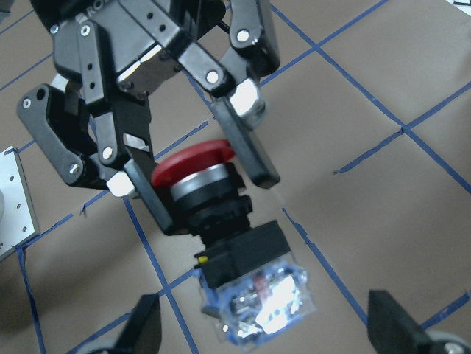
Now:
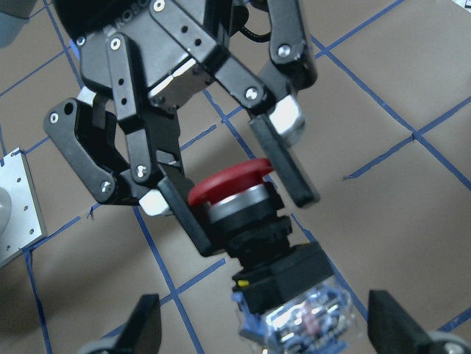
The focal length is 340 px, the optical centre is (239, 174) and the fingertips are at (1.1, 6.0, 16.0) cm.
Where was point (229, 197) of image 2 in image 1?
[189, 175]
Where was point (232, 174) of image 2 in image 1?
[193, 153]
